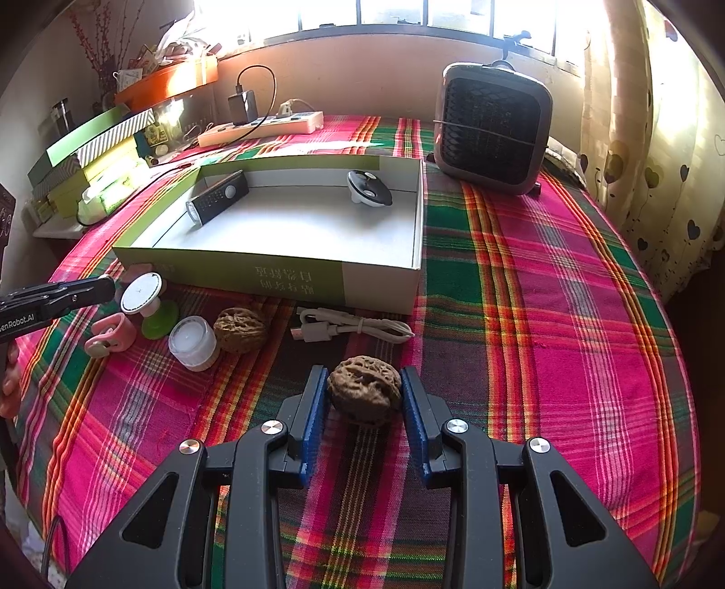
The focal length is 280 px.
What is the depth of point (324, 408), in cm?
10.6
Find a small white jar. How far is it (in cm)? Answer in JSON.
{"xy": [193, 342], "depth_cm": 12.7}
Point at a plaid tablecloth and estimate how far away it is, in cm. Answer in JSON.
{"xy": [567, 281], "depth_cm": 17.1}
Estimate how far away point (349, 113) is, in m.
0.521
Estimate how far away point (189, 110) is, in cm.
45.3
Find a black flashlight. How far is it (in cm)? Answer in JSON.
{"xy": [218, 204], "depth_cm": 23.0}
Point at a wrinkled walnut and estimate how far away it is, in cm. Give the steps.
Pixel: (365, 397)
Endpoints: (336, 366), (394, 410)
Apparent size = sqrt((394 - 336)**2 + (410 - 366)**2) = 73 px
Physical size ~ 2.9 cm
Depth = focal length * physical size / apparent size = 280 * 2.9 / 73 = 11.1 cm
